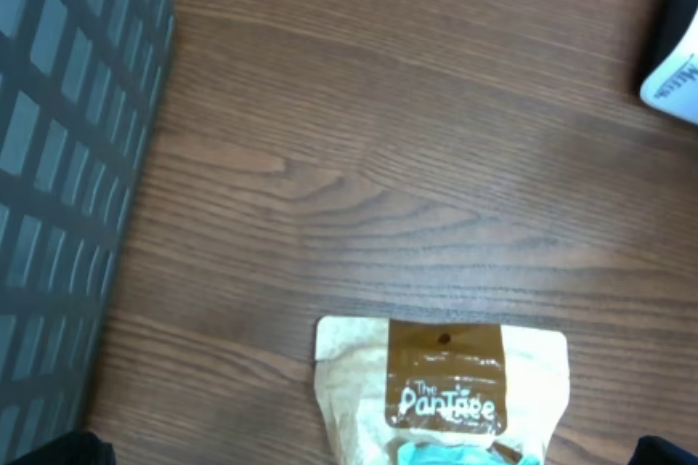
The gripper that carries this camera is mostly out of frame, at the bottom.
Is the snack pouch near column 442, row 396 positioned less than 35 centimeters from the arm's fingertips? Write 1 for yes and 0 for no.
1
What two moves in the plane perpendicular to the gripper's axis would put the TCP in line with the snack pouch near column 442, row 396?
right by 4.7 centimeters / down by 11.8 centimeters
